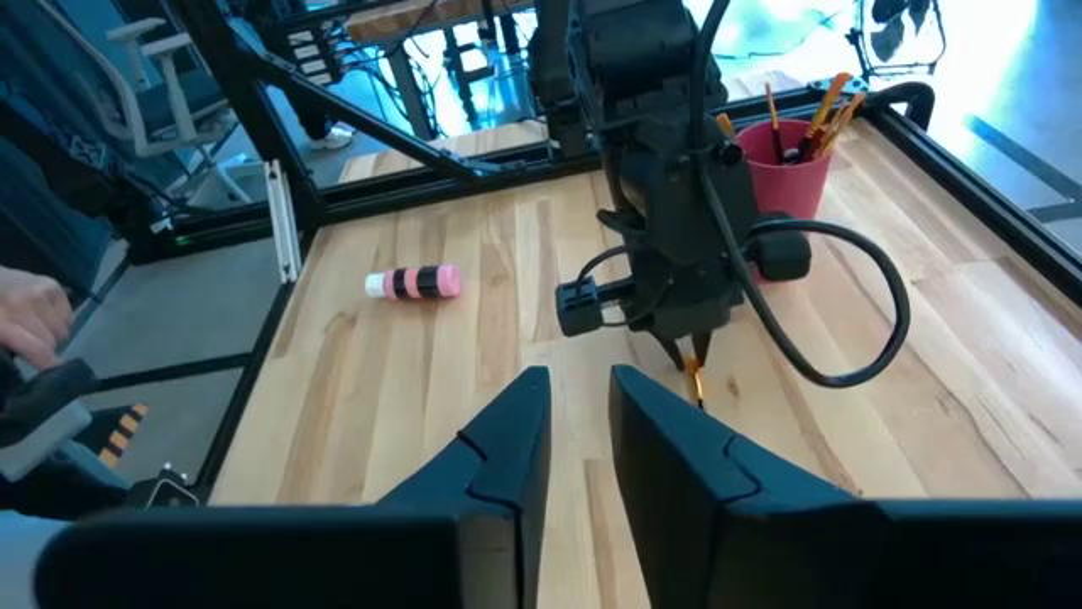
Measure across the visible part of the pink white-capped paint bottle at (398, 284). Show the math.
Physical span ≈ 10.7 cm
Edges: (365, 287), (460, 279)
Span in the image = √((460 - 365)² + (287 - 279)²) = 95 px
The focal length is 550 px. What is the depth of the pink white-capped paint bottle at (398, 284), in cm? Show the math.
Distance = focal length · physical span / span in the image = 550 · 10.7 / 95 = 61.9 cm
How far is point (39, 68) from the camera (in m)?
2.356
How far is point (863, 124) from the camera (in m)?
0.674
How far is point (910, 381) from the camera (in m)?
0.411
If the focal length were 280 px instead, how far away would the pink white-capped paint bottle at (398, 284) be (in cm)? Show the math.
Distance = focal length · physical span / span in the image = 280 · 10.7 / 95 = 31.5 cm
